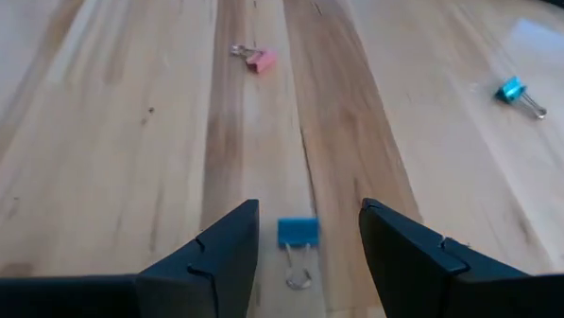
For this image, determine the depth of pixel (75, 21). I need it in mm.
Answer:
I'd estimate 191 millimetres.
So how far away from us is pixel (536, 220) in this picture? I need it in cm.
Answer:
It's 12 centimetres away.
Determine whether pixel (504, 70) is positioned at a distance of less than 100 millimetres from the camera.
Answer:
no
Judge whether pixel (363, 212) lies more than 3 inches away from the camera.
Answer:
yes
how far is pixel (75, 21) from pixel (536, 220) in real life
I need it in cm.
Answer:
It's about 26 centimetres.
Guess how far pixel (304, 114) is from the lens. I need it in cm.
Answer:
The depth is 15 centimetres.
